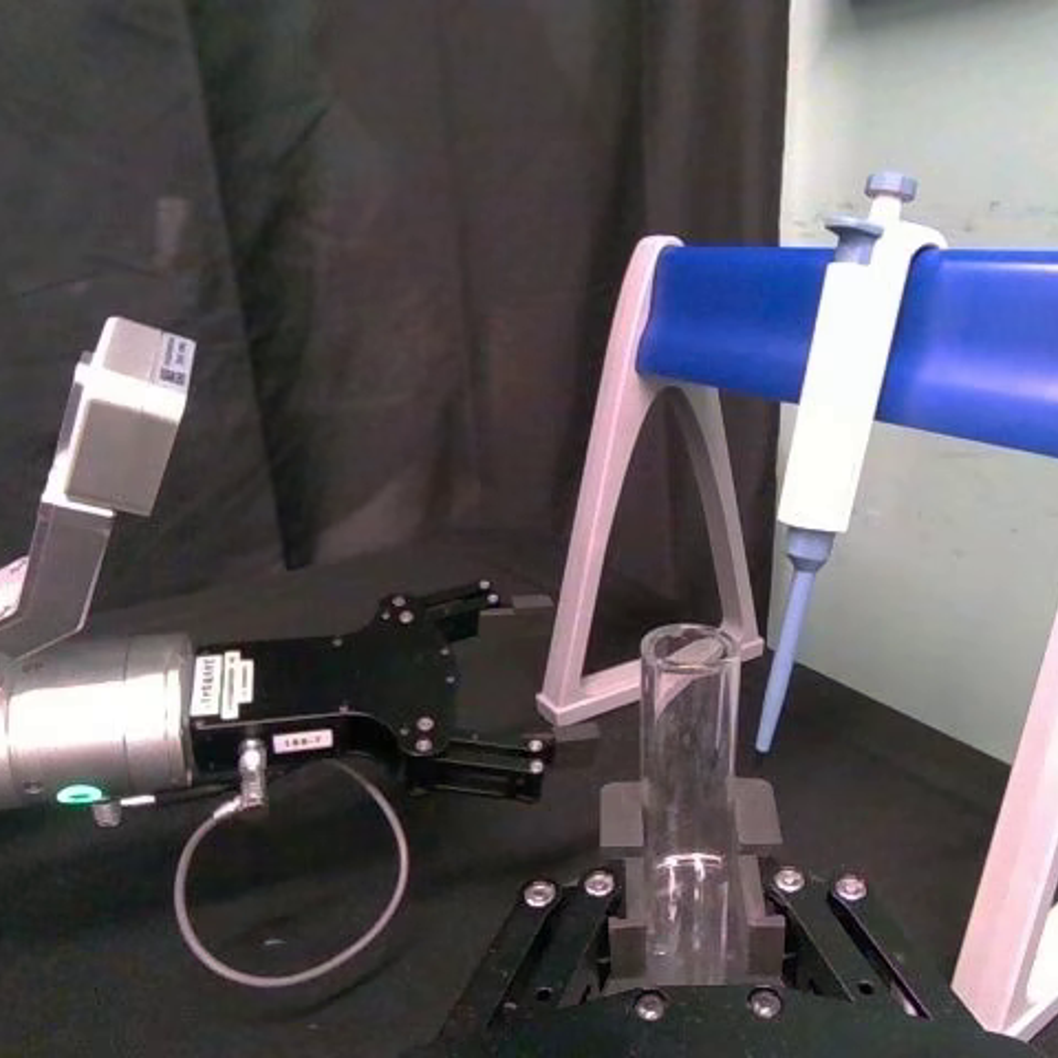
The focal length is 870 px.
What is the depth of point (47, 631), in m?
0.270
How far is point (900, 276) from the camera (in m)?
0.327
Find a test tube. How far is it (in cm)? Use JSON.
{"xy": [677, 924], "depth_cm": 14.1}
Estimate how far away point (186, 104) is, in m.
0.597
